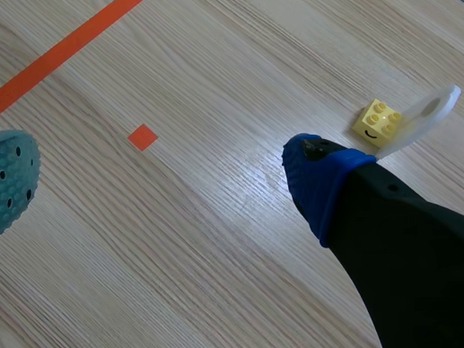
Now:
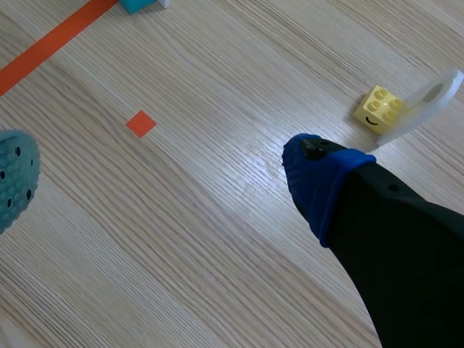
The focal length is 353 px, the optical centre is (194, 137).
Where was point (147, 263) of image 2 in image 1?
[148, 276]
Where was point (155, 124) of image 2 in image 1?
[157, 137]
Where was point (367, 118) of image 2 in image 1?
[366, 132]
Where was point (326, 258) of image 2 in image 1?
[326, 270]
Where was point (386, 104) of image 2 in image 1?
[385, 117]
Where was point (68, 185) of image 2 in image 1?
[70, 197]
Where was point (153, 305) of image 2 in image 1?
[153, 318]
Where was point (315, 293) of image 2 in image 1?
[316, 307]
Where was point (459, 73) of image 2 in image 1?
[455, 87]
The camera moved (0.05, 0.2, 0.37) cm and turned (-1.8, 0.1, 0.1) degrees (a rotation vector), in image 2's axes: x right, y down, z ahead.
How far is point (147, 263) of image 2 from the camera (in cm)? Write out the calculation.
Same point in image 1: (148, 276)
Lens distortion: small
Corrected for the turn = (148, 276) rotated by (1.8, -0.1, -0.1) degrees = (148, 263)
Parallax in x = 148 - 147 = 1 px, too small to triangulate
Estimated depth ≈ 27.7 cm
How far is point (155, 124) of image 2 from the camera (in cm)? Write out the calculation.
Same point in image 1: (157, 137)
Lens distortion: small
Corrected for the turn = (157, 137) rotated by (1.8, -0.1, -0.1) degrees = (156, 126)
Parallax in y = 126 - 124 = 2 px, too small to triangulate
Estimated depth ≈ 31.7 cm
